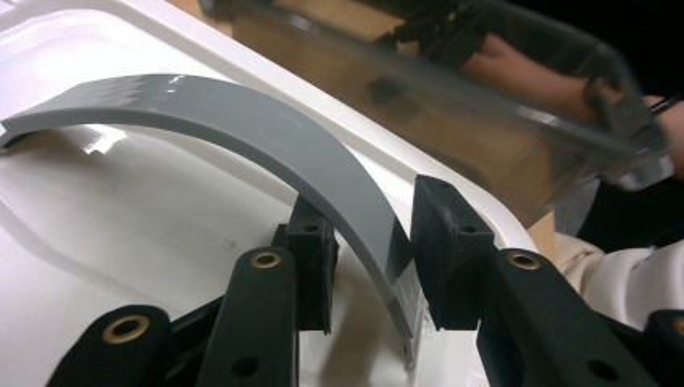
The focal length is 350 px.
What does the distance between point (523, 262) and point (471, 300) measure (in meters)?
0.015

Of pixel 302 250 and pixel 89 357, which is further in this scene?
pixel 302 250

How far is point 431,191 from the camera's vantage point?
0.095 metres

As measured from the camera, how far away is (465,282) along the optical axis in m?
0.079

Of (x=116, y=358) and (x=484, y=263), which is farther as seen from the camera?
(x=484, y=263)

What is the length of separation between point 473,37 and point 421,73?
0.139 meters

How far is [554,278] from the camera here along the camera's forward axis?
0.065m

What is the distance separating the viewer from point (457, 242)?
0.249 ft

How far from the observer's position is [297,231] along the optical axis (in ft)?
0.254

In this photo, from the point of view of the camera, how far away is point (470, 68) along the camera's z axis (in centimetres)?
32.3

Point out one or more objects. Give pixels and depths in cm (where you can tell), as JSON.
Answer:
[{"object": "curved grey handle", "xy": [265, 129], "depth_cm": 8.8}, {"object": "clear plastic bin", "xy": [452, 105]}, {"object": "white rectangular lid", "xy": [121, 226]}]

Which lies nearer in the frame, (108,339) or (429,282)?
(108,339)

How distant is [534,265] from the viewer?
70 mm

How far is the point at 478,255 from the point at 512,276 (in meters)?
0.011

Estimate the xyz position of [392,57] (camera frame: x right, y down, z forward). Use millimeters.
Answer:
(30, -82, 209)

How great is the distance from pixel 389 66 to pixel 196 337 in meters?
0.187

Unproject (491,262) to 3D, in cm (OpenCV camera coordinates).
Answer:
(3.1, 1.4, 7.3)

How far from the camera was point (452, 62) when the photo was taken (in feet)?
1.068
